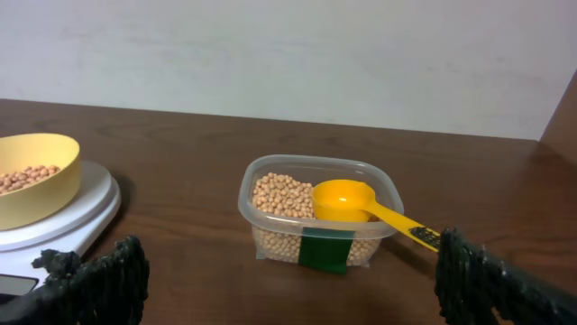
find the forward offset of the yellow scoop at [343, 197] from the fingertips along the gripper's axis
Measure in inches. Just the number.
7.4
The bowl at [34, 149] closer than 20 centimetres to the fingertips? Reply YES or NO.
NO
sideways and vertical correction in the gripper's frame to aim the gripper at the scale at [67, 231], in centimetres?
left: 21.6, then down: 11.0
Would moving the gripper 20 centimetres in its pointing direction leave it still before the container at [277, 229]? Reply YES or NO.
NO
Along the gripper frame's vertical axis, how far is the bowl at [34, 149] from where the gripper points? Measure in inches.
down: 2.0
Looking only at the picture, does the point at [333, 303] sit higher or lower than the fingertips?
lower
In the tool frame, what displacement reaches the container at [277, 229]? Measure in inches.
left: 0.3, then down: 3.6, then forward: 5.4
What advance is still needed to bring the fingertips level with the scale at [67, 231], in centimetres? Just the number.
15.7
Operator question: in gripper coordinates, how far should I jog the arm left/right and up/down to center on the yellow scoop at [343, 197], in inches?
right: 2.3, then down: 3.5
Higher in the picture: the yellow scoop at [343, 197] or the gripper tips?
the yellow scoop at [343, 197]
